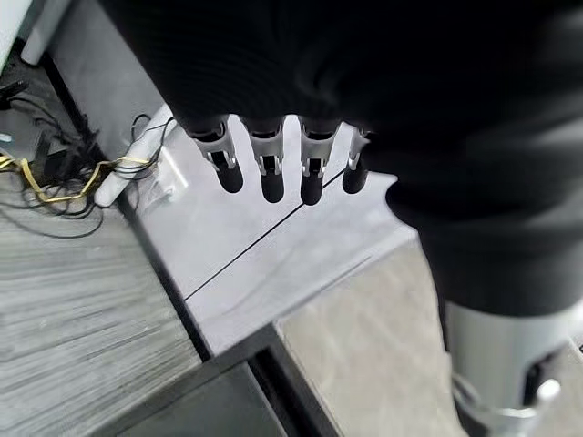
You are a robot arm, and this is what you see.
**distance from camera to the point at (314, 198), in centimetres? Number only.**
19.1

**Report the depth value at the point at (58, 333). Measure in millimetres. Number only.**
618

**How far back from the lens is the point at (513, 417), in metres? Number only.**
0.082

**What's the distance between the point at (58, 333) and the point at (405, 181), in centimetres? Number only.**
80.9

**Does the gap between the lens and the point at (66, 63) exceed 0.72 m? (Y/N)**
Y.

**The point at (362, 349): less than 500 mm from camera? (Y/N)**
Y.

